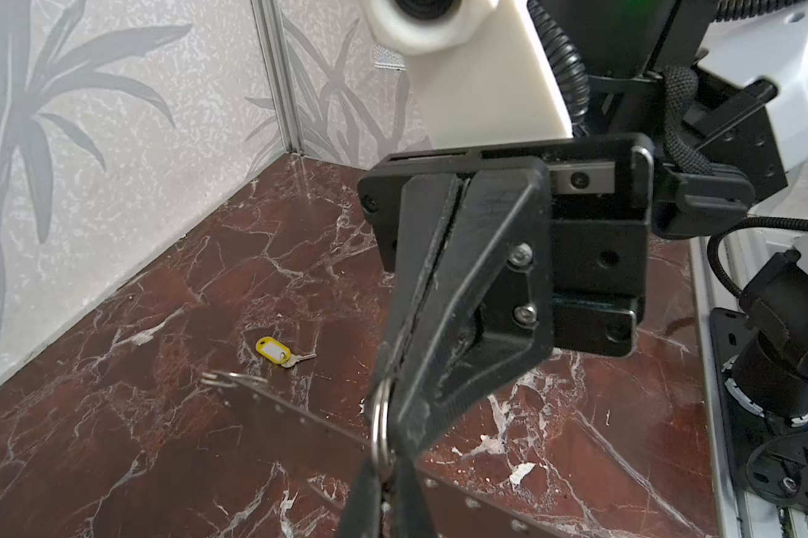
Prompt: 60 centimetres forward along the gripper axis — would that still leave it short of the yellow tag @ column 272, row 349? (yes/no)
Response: No.

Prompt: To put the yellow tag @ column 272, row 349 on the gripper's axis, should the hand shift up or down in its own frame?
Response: Down.

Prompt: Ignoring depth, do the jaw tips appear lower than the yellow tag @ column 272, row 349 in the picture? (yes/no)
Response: Yes.

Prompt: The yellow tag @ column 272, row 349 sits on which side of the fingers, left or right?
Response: Left.

